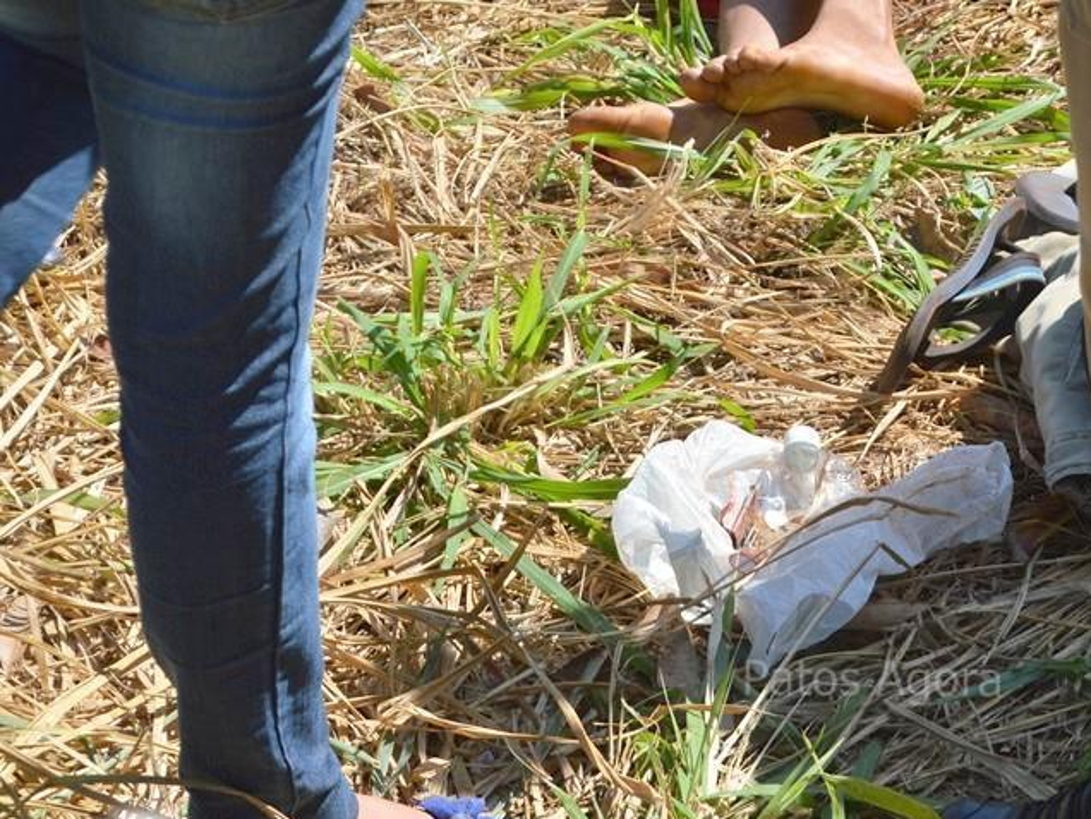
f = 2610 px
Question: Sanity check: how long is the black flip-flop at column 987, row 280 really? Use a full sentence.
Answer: Lengthwise, the black flip-flop at column 987, row 280 comes in at around 0.27 m.

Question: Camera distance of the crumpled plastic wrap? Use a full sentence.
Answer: The distance between the lens and the crumpled plastic wrap is 2.21 m.

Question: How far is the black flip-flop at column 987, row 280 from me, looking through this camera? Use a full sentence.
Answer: The distance from the camera to the black flip-flop at column 987, row 280 is 2.45 m.

